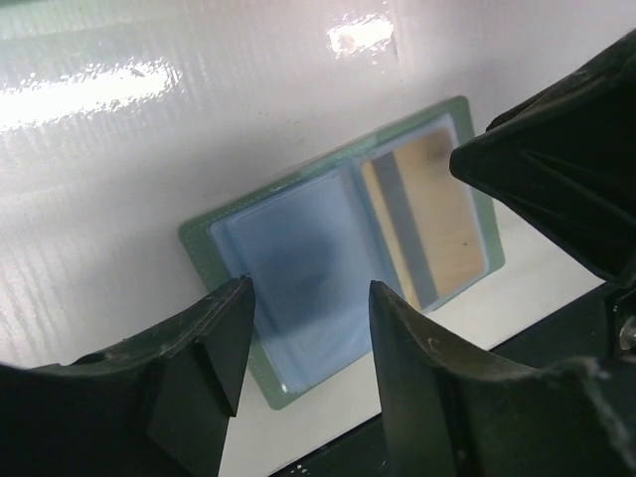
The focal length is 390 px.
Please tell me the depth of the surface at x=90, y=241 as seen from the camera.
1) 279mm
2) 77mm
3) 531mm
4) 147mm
4
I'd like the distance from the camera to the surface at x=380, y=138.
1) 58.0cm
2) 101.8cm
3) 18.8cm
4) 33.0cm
3
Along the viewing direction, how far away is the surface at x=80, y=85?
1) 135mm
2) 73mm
1
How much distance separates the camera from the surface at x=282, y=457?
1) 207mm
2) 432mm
1
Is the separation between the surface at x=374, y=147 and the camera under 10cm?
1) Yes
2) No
2
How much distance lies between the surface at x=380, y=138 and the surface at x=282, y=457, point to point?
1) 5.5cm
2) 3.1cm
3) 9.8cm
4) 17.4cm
4
